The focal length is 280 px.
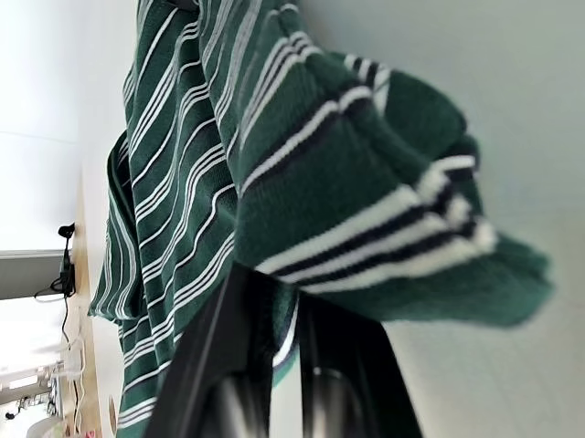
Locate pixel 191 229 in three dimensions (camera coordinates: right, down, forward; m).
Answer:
(-0.055, -0.002, 0.146)

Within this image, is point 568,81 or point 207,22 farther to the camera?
point 207,22

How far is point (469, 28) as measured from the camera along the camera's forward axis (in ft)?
0.242

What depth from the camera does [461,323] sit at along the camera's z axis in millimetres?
74

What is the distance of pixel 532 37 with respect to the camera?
65 mm

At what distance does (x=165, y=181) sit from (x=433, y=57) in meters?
0.172

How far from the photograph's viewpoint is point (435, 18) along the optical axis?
0.079 meters

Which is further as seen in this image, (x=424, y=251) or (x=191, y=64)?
(x=191, y=64)

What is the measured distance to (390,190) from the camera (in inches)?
2.47

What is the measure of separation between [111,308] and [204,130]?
231 mm

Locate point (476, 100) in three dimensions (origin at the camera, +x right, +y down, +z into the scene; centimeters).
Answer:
(4.8, -3.5, 7.4)

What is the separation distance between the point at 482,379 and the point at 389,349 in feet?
0.111

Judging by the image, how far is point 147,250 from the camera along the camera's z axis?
20.8cm

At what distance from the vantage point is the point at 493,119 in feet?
0.233

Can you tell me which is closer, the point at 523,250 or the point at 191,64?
the point at 523,250

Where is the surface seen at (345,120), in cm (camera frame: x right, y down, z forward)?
(1.2, -2.8, 6.7)

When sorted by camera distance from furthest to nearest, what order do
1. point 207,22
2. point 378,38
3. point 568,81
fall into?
1. point 207,22
2. point 378,38
3. point 568,81

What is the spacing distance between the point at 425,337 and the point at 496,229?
0.037 meters

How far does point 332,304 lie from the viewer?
6.8 centimetres

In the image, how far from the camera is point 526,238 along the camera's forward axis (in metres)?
0.063

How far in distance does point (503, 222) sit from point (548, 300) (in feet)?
0.066

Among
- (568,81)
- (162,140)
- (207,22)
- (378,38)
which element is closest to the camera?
(568,81)
